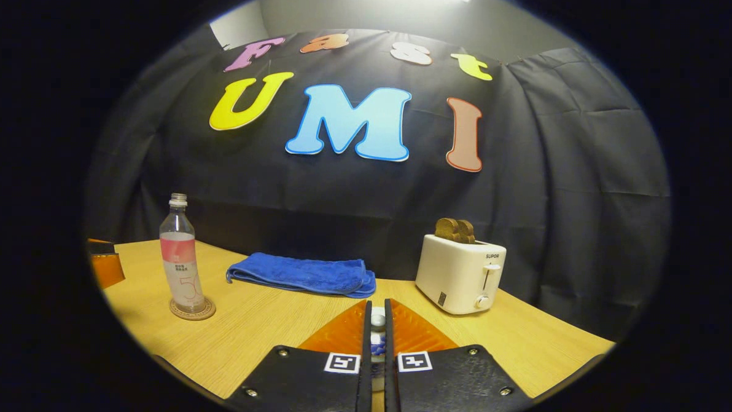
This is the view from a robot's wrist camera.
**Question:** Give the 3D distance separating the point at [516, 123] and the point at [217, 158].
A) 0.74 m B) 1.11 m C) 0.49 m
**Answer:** B) 1.11 m

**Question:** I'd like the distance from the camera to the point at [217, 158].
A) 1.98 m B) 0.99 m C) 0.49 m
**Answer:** C) 0.49 m

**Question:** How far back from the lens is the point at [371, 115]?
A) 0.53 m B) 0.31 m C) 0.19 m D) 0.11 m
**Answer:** A) 0.53 m

